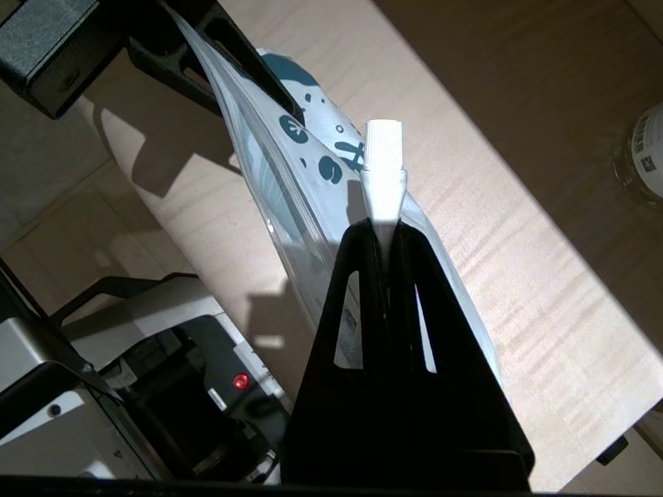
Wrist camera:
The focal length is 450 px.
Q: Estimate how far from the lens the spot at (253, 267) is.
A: About 0.289m.
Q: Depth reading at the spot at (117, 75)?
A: About 0.303m.
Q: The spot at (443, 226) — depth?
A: About 0.294m.
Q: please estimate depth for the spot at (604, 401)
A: About 0.281m.
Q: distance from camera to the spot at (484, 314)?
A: About 0.287m.
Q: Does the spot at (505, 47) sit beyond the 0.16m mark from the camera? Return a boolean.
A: True
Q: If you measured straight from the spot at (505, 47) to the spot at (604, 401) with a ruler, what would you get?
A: About 0.249m.
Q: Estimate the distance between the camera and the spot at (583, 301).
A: About 0.289m.
